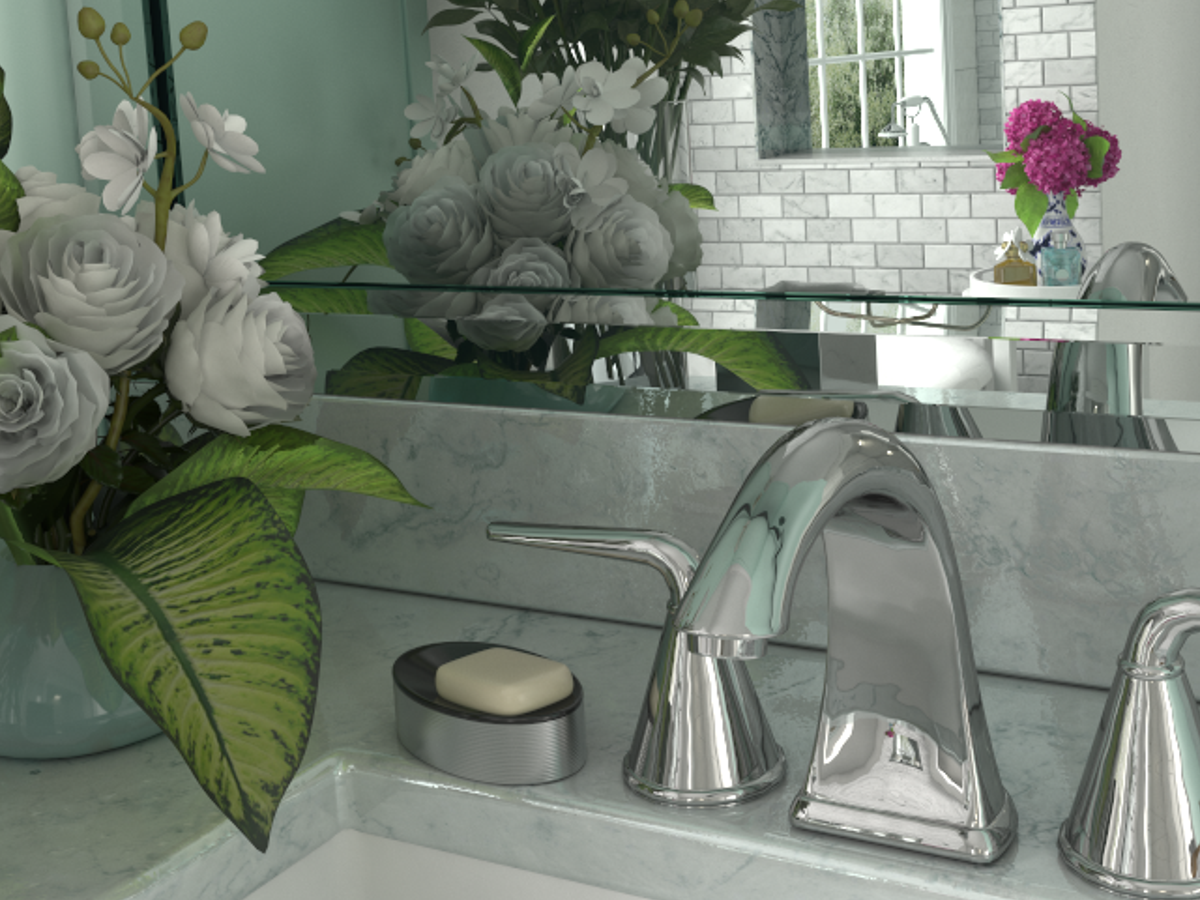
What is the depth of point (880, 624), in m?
0.63
